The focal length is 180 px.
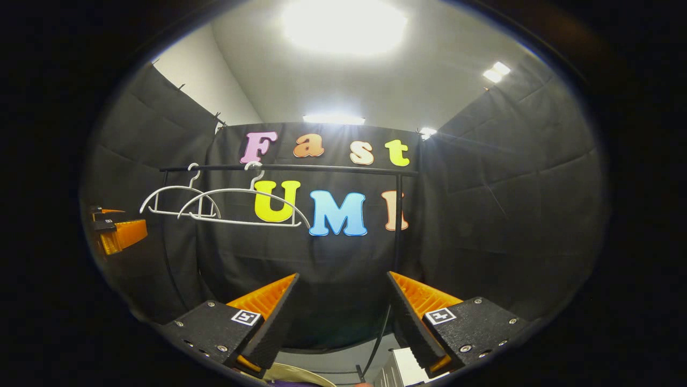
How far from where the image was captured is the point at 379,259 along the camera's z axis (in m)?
0.937

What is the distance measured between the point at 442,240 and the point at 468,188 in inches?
14.01

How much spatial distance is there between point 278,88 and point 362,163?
2.079 meters

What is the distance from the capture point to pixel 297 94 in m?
2.127

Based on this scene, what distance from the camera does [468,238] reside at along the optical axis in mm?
651

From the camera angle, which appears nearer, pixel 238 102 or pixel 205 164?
pixel 205 164

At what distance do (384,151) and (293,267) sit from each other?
108.2 centimetres

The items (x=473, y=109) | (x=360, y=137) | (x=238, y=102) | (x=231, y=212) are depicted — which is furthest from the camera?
(x=238, y=102)

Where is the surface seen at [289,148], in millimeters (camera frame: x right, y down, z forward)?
(-410, -412, 1171)

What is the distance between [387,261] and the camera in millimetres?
941

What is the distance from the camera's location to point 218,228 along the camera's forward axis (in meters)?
0.858

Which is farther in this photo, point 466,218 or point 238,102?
point 238,102

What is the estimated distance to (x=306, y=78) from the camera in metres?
1.797

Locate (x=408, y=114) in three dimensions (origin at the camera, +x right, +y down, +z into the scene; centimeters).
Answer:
(109.0, -161.1, 249.7)

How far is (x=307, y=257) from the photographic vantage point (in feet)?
2.912

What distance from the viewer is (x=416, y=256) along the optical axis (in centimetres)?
97.1

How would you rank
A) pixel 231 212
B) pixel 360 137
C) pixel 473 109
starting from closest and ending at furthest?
pixel 473 109 < pixel 231 212 < pixel 360 137

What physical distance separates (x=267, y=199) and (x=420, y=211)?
0.988m

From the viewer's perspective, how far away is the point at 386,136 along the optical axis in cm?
129.4

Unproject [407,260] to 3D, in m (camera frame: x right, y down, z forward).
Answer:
(0.399, 0.457, 0.973)

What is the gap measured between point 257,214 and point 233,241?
24.7cm

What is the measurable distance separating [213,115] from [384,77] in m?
2.088
